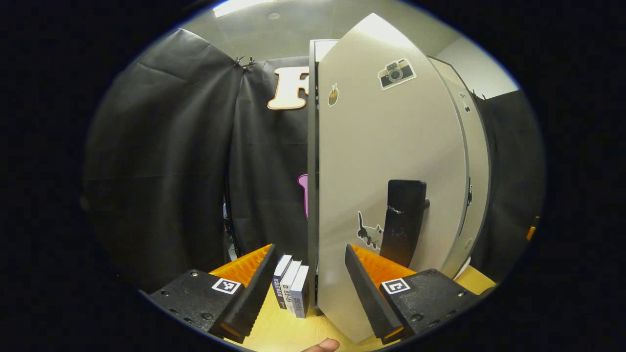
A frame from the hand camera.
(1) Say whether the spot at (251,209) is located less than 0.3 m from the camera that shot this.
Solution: nope
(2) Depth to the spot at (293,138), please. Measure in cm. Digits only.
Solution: 64.5
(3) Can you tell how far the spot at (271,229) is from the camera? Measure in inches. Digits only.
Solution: 26.6
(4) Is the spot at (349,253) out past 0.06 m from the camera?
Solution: yep
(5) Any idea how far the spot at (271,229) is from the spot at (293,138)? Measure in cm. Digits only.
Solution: 47.5
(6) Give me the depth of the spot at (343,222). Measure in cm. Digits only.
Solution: 22.8
